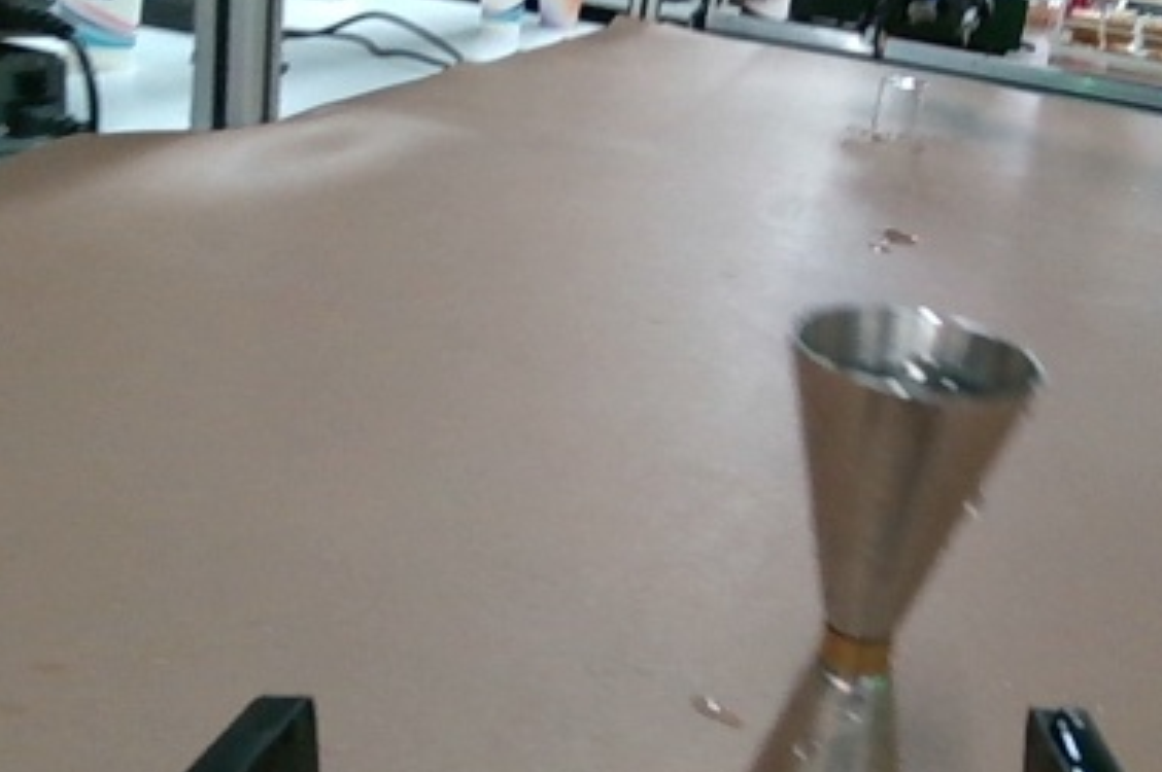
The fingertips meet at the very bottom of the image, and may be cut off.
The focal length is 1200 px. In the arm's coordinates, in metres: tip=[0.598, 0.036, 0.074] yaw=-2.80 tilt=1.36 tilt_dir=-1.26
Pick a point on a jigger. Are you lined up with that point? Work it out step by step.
Jigger: at (913, 393)
Spot straight below the gripper: below the picture
Offset right in the picture ≈ 0.033 m
Offset up in the picture ≈ 0.052 m
Picture right, in the arm's axes = (cos(yaw), sin(yaw)) = (cos(-2.80), sin(-2.80)) = (-0.942, -0.335)
Picture up, in the arm's axes = (-sin(yaw), cos(yaw)) = (0.335, -0.942)
Move = offset right * picture right + offset up * picture up = 0.033 * (-0.942, -0.335) + 0.052 * (0.335, -0.942) = (-0.014, -0.060) m
New position = tip + move = (0.598, 0.036) + (-0.014, -0.060) = (0.584, -0.024) m
Length of the move = sqrt((-0.014)^2 + (-0.060)^2) = 0.062 m
Lined up (within 0.02 m)? 0.062 >= 0.02, so no
